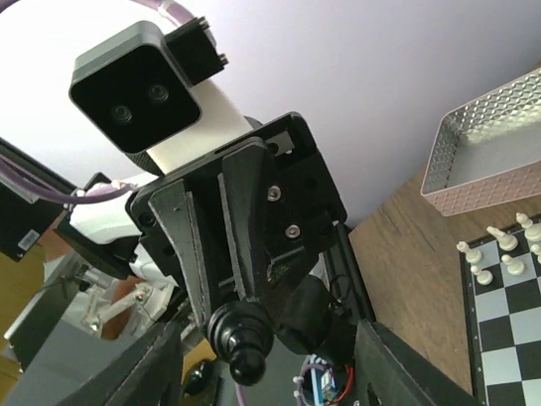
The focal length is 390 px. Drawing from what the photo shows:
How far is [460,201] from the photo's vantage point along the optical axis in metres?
0.517

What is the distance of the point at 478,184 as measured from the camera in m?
0.477

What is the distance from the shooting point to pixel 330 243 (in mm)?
201

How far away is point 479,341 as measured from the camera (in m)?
0.387

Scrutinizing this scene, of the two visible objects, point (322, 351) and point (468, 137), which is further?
point (468, 137)

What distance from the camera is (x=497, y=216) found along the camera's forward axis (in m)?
0.481

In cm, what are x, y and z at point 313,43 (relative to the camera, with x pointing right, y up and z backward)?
(7.1, 26.7, -64.7)

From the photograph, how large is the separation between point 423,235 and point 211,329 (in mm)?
521

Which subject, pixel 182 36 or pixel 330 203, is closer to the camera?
pixel 182 36

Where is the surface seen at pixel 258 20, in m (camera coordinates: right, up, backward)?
(-0.019, 0.298, -0.629)

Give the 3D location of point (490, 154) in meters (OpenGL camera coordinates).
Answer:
(0.321, 0.071, -0.566)

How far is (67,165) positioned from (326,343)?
58.0 cm

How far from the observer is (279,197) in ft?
0.588

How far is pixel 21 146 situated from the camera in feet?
2.359

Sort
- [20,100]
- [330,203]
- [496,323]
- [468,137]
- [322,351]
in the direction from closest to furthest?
1. [330,203]
2. [496,323]
3. [322,351]
4. [468,137]
5. [20,100]

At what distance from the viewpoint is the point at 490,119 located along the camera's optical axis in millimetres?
590

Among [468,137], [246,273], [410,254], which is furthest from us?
[468,137]

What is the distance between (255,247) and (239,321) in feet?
0.109

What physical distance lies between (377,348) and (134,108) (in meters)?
0.131

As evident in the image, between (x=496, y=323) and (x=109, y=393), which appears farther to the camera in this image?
(x=496, y=323)

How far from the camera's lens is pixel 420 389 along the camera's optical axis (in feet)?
0.212

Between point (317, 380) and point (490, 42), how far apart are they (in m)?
0.610

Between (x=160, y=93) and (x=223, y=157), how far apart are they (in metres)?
0.037
